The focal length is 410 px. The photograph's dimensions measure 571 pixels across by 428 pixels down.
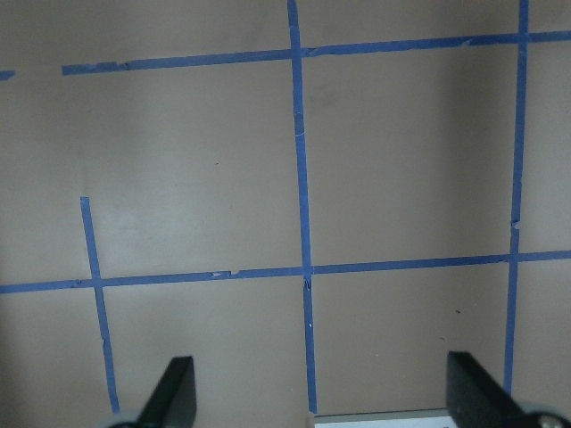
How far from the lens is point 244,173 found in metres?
0.46

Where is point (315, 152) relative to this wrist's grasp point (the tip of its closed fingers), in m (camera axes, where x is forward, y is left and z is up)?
(0.296, -0.019, 0.125)

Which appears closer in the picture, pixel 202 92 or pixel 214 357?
pixel 202 92

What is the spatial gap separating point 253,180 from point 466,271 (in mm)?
266

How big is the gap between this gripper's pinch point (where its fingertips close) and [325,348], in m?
0.36

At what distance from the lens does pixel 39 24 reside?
0.43 metres

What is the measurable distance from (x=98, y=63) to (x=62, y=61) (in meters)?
0.04

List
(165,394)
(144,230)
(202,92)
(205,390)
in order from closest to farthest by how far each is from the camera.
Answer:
(165,394), (202,92), (144,230), (205,390)

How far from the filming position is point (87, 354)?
0.51 metres

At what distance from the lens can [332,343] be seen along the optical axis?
50.0 centimetres

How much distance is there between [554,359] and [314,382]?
293mm

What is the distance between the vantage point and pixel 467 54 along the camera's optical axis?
43.5cm

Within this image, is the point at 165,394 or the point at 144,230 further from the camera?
the point at 144,230

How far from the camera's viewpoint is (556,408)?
0.51m

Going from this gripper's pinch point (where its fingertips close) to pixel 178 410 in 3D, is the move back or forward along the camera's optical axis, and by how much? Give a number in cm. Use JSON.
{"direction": "back", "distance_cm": 3.6}

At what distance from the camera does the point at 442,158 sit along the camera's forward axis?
456mm

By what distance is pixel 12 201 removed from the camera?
18.48 inches

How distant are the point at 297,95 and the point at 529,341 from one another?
1.308ft

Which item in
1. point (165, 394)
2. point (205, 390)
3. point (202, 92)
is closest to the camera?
point (165, 394)

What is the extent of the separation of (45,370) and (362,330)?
0.39 m

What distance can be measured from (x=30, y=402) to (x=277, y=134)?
0.46m

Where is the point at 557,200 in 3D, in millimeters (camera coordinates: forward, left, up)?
(463, -302, 16)

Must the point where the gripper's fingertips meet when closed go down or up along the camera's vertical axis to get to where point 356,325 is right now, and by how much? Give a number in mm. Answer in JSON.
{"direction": "down", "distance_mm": 76}

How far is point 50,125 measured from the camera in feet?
1.49

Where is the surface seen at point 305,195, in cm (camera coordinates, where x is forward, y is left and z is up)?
(46.6, -2.0, 2.1)

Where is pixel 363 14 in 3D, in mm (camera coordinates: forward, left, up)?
(428, -79, 206)

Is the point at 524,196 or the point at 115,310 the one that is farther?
the point at 115,310
